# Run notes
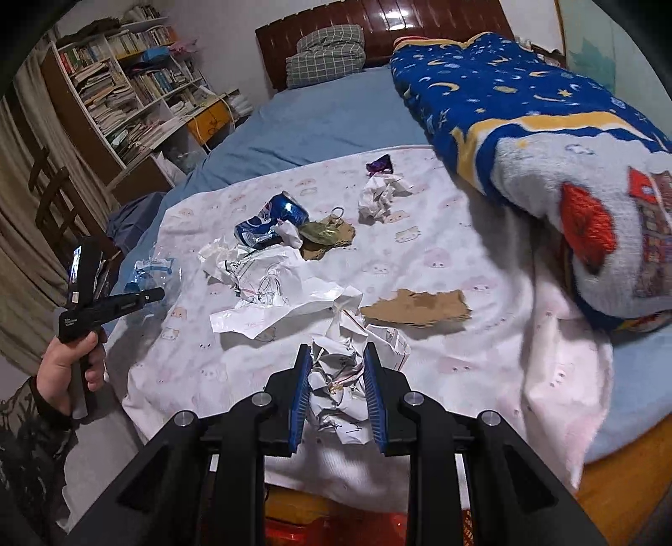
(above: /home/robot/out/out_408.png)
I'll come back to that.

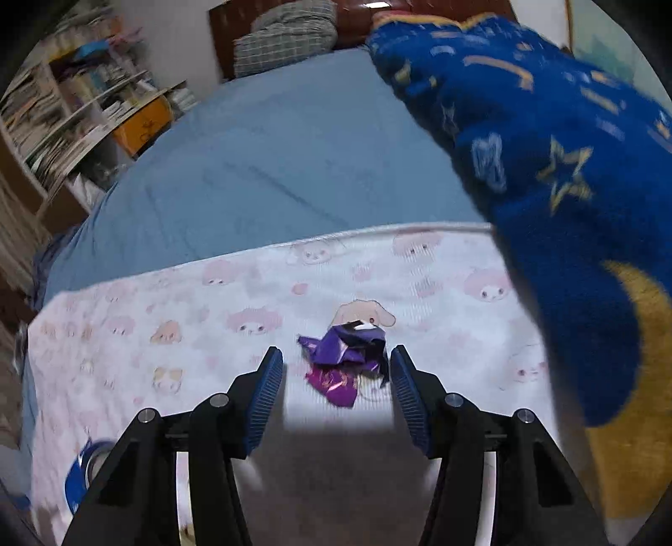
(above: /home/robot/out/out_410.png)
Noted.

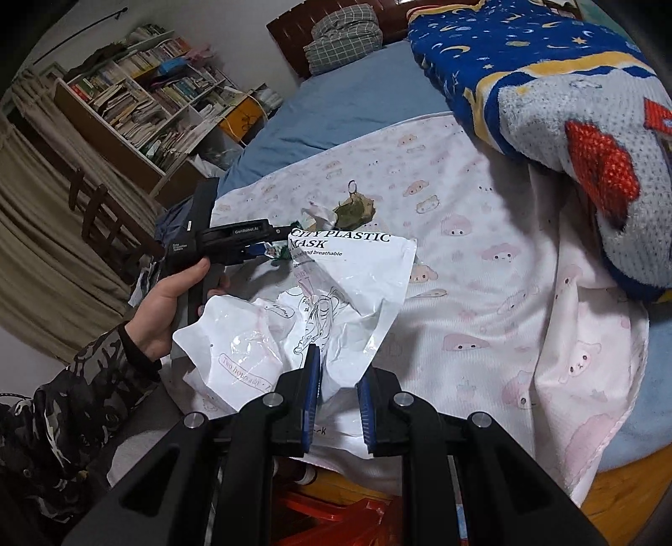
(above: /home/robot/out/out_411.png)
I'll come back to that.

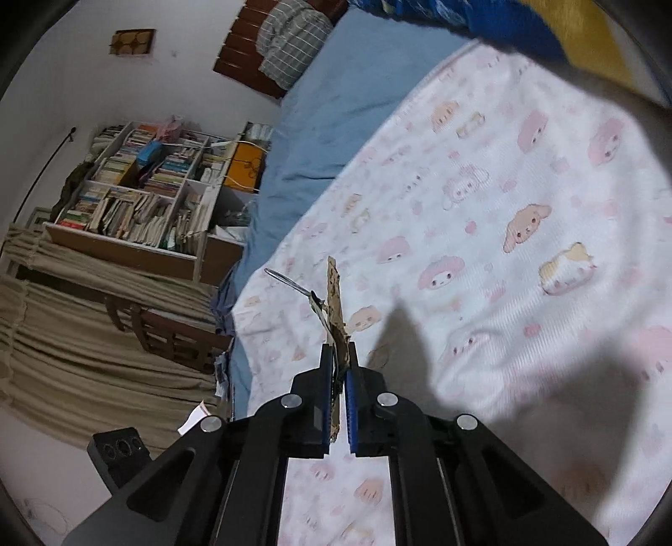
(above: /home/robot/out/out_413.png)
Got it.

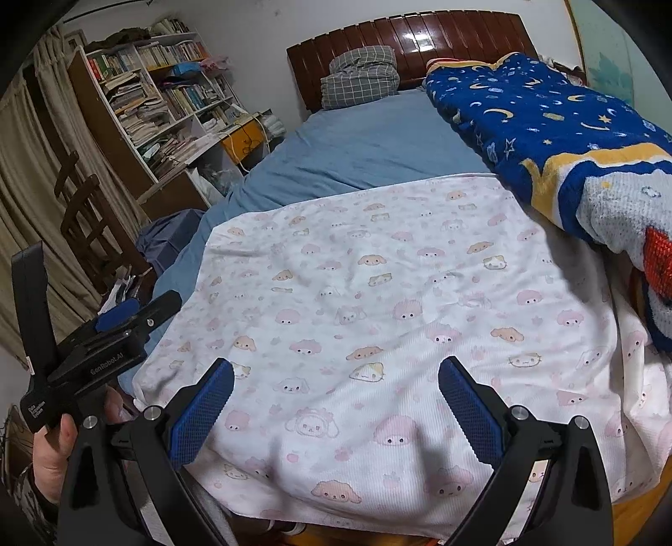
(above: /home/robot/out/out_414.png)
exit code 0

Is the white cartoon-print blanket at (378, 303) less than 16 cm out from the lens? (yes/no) no
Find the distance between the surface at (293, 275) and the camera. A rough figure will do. roughly 40 cm
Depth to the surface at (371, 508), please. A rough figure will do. roughly 13 cm
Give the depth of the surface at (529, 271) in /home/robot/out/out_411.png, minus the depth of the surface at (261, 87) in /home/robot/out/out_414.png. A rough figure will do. -145 cm
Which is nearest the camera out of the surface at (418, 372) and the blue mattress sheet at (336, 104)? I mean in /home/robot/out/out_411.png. the surface at (418, 372)
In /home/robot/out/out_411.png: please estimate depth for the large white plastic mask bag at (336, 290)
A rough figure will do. roughly 14 cm
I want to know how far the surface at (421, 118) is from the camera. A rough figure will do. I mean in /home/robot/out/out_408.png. roughly 47 cm
